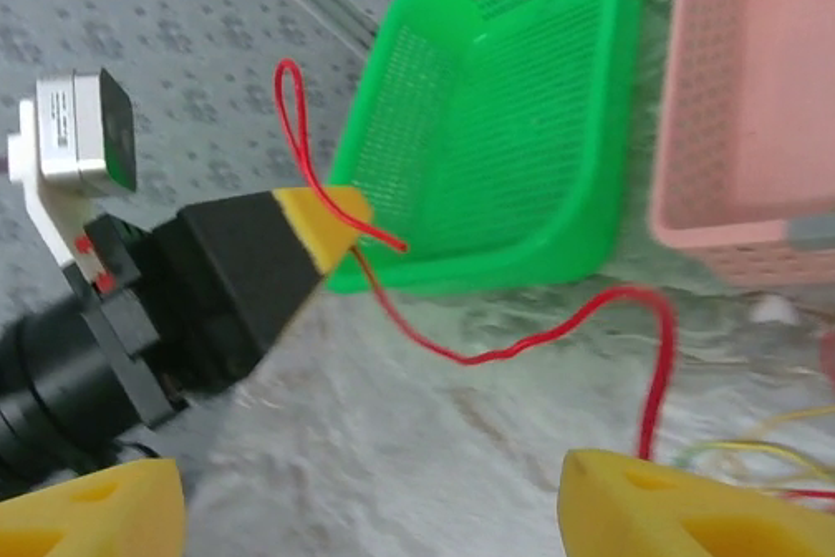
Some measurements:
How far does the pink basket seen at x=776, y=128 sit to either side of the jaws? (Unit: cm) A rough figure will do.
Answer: right: 26 cm
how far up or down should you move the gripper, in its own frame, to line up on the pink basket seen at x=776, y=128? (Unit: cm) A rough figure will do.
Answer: down: 4 cm
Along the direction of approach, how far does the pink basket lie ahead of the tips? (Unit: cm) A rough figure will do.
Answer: 32 cm
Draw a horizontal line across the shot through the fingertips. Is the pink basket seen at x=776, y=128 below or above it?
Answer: above
